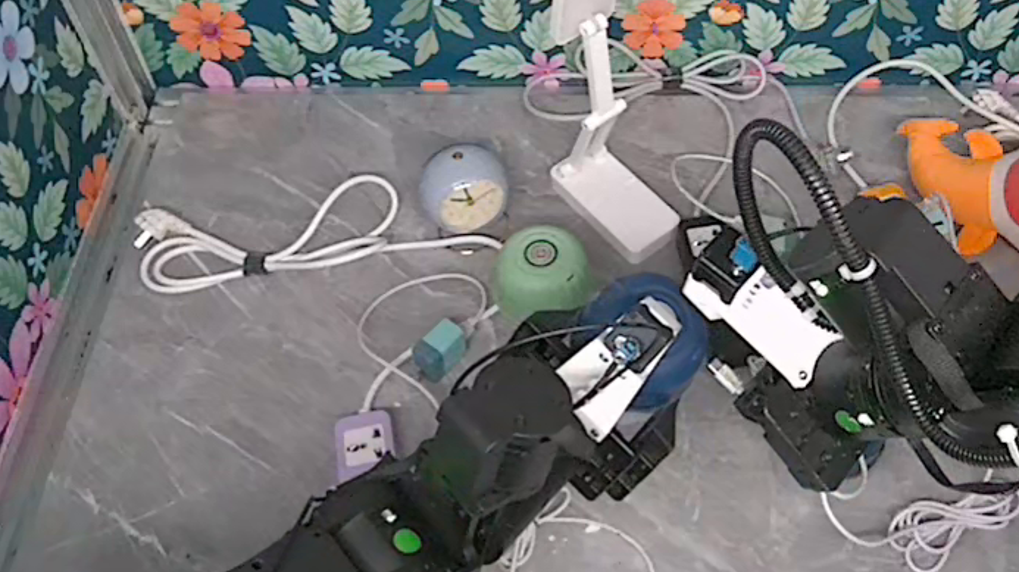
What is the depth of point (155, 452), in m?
0.955
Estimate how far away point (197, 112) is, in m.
1.223
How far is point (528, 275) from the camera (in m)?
0.940
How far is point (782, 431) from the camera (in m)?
0.594
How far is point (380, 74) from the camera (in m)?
1.241
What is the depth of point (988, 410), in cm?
47.0
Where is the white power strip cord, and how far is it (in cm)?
(997, 112), 117.9 cm
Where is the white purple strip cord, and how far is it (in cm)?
(355, 219), 111.6 cm
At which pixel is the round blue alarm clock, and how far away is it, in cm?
(463, 187), 104.3 cm
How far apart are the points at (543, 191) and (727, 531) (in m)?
0.402
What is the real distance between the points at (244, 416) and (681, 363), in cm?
47.7
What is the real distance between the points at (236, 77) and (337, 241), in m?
0.298
